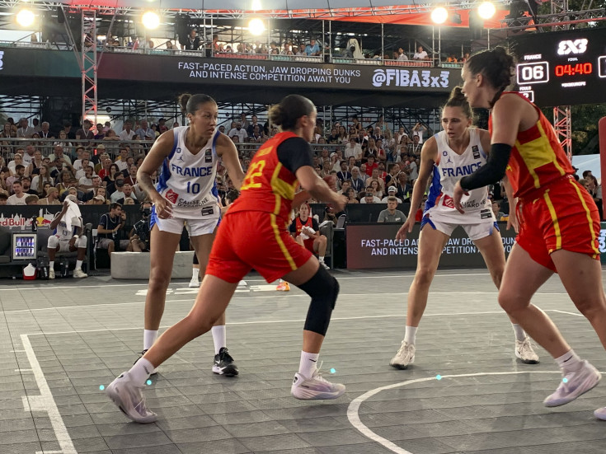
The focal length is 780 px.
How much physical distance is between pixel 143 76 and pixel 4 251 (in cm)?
1160

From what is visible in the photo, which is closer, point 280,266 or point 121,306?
point 280,266

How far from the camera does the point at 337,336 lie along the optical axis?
303 inches

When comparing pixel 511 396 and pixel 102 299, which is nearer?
pixel 511 396

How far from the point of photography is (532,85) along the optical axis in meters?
20.6

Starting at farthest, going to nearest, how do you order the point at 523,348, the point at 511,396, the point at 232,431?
the point at 523,348
the point at 511,396
the point at 232,431

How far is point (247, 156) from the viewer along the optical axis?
76.0 ft

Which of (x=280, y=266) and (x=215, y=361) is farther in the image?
(x=215, y=361)

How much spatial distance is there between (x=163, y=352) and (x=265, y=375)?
1492mm

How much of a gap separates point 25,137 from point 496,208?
1329 cm

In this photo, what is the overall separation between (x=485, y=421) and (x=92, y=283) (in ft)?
37.0

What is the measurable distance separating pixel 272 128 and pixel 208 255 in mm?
20056

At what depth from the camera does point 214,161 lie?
630 cm

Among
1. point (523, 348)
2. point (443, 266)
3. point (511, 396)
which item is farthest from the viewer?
point (443, 266)

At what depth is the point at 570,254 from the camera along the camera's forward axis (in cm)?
440

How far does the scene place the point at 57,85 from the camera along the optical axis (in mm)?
26837

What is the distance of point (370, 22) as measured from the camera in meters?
30.8

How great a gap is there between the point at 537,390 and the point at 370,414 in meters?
1.33

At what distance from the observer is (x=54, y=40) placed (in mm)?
25995

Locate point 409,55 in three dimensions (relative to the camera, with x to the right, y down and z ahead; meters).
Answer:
(4.25, -6.86, 31.25)

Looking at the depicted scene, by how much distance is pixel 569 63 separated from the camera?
66.7ft

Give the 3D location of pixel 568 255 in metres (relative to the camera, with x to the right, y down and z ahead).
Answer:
(1.49, 0.16, 4.40)

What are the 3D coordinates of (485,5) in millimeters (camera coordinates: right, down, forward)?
(5770, -7024, 24772)
